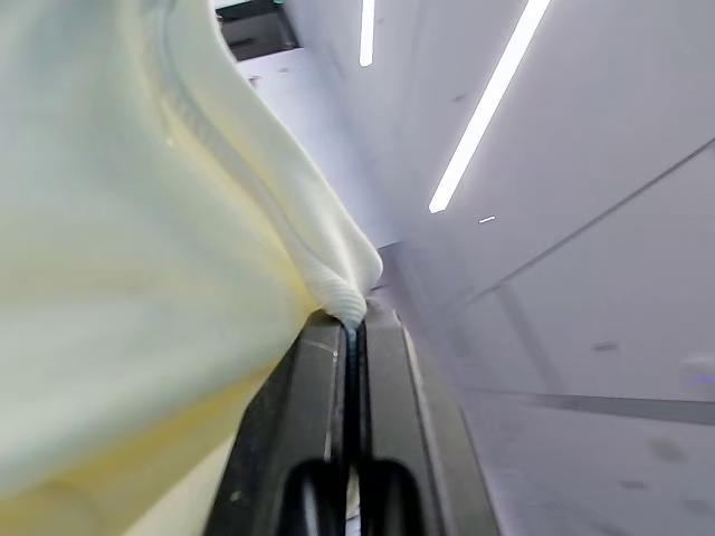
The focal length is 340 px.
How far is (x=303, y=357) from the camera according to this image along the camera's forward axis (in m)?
0.068

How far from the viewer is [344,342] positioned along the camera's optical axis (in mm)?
75

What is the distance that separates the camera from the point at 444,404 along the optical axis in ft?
0.201

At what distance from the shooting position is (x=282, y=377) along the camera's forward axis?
6.5cm

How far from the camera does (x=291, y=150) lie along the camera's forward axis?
0.306 ft

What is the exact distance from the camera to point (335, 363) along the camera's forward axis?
0.068m

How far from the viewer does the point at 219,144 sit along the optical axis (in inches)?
3.88

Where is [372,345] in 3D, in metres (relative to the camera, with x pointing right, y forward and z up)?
(0.003, 0.071, -0.012)

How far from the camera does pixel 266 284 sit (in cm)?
9.7

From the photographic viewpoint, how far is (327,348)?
0.071 meters
